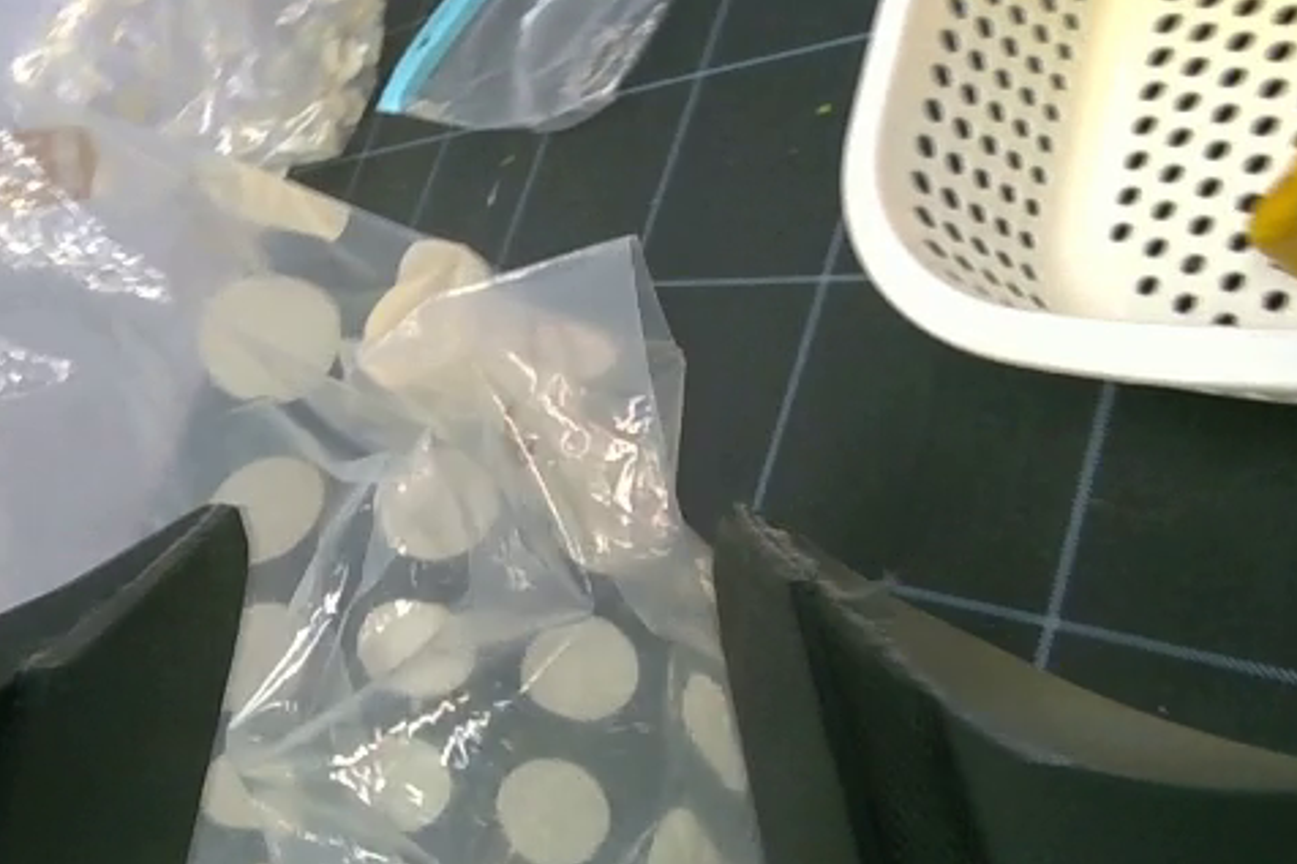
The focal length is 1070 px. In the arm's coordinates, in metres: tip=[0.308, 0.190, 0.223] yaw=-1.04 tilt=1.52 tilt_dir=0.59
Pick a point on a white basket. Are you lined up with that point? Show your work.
White basket: at (1088, 91)
Where the gripper would land if it went straight down: (1093, 810)
Error right in the image ≈ 0.069 m
Error up in the image ≈ 0.201 m
Image right, in the arm's axes = (cos(yaw), sin(yaw)) = (cos(-1.04), sin(-1.04)) = (0.506, -0.862)
Image up, in the arm's axes = (-sin(yaw), cos(yaw)) = (0.862, 0.506)
Move = error right × image right + error up × image up = 0.069 × (0.506, -0.862) + 0.201 × (0.862, 0.506) = (0.208, 0.042) m
Goal = tip + move = (0.308, 0.190) + (0.208, 0.042) = (0.516, 0.232) m
Length of the move = √(0.208² + 0.042²) = 0.212 m
Lined up (within 0.02 m)? 0.212 ≥ 0.02, so no
